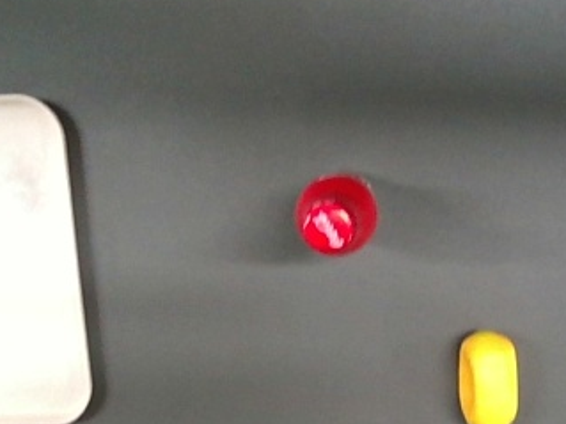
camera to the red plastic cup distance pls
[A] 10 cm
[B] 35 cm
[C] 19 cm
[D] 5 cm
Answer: B
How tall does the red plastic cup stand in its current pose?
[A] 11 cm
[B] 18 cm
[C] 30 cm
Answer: B
